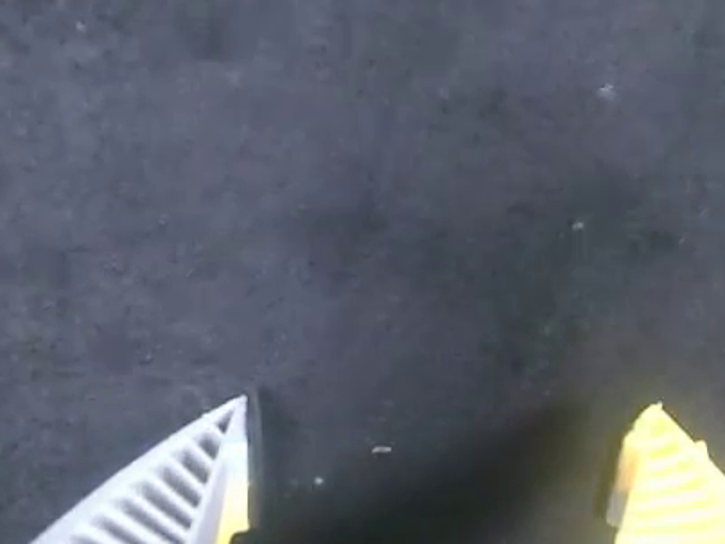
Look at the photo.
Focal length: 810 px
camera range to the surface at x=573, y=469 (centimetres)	14.1
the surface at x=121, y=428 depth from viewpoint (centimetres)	12.6
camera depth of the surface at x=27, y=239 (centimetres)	11.7
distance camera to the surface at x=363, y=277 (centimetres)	12.6
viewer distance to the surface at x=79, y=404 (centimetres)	12.4
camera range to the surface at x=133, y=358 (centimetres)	12.4
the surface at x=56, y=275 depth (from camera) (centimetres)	11.9
